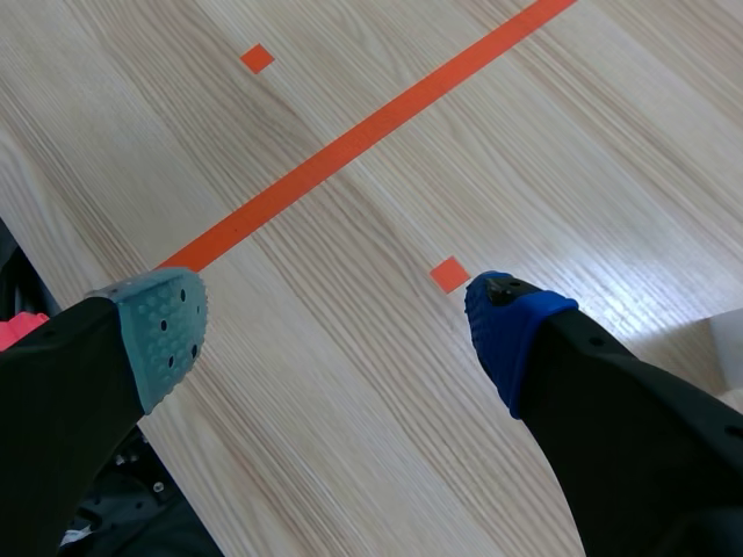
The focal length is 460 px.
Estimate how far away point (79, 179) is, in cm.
31.7
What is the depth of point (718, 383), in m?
0.286
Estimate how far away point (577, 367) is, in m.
0.087
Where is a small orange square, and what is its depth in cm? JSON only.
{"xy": [449, 275], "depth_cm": 30.3}
